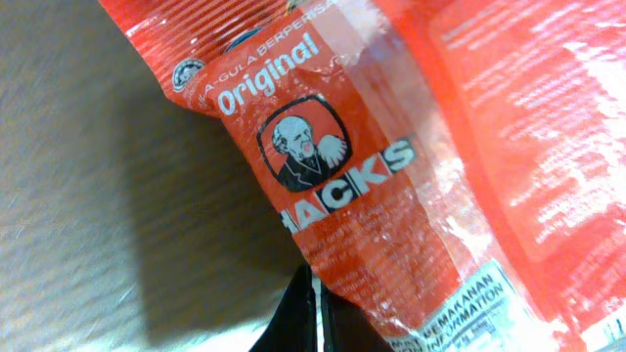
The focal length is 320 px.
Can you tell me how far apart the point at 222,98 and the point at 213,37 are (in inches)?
0.82

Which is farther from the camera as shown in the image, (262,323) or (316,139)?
(262,323)

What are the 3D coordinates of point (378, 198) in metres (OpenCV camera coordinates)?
(0.015, 0.005, 0.071)

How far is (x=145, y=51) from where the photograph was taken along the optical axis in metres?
0.082

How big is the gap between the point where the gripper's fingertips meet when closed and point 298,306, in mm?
28

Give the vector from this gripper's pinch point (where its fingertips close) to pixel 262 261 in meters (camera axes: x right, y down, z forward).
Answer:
(-0.015, -0.008, 0.004)

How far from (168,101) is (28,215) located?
4.8cm

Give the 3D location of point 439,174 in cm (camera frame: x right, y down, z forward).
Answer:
(3.0, 0.0, 7.3)

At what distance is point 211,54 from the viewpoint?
8.2 cm

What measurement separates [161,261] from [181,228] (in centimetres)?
1.1

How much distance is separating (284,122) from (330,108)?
0.42 inches

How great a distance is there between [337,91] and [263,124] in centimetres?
1.8

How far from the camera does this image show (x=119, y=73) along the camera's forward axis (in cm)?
8.5

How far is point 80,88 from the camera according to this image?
0.083 meters

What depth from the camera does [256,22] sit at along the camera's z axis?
0.083 m

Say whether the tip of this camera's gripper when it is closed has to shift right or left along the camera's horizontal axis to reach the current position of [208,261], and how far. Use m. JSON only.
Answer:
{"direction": "left", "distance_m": 0.030}

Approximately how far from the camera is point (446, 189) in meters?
0.073

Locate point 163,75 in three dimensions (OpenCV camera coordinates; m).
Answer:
(-0.038, -0.026, 0.083)

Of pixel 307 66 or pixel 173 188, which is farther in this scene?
pixel 173 188

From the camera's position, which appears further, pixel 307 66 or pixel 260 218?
pixel 260 218

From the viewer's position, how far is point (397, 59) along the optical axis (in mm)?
71

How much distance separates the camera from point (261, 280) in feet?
0.327

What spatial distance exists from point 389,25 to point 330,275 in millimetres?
58

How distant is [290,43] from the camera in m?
0.071
